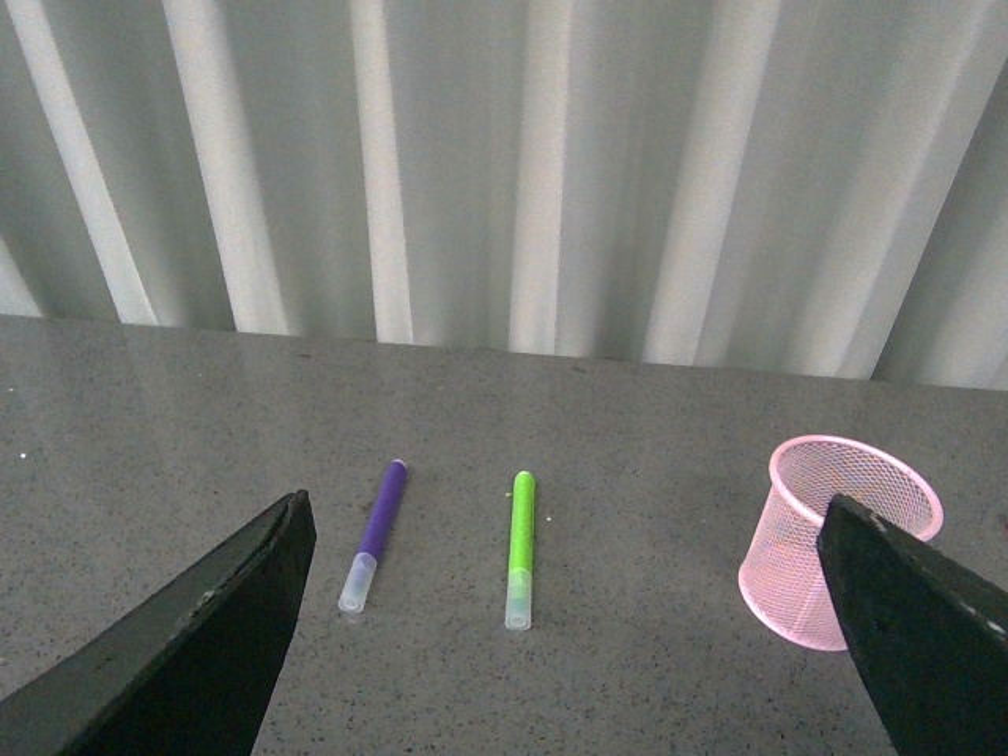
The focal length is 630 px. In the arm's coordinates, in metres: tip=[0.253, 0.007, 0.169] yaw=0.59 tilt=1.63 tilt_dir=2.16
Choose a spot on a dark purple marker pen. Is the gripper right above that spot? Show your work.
Dark purple marker pen: pixel (386, 504)
Where the gripper would land: below the image
Error right in the image ≈ -0.087 m
Error up in the image ≈ 0.287 m
Image right, in the arm's axes = (cos(yaw), sin(yaw)) = (cos(0.59), sin(0.59)) = (0.831, 0.556)
Image up, in the arm's axes = (-sin(yaw), cos(yaw)) = (-0.556, 0.831)
Move = error right × image right + error up × image up = -0.087 × (0.831, 0.556) + 0.287 × (-0.556, 0.831) = (-0.232, 0.190) m
New position = tip + move = (0.253, 0.007) + (-0.232, 0.190) = (0.021, 0.197) m
Distance to move = √((-0.232)² + 0.190²) = 0.300 m
Lined up (within 0.02 m)? 0.300 ≥ 0.02, so no
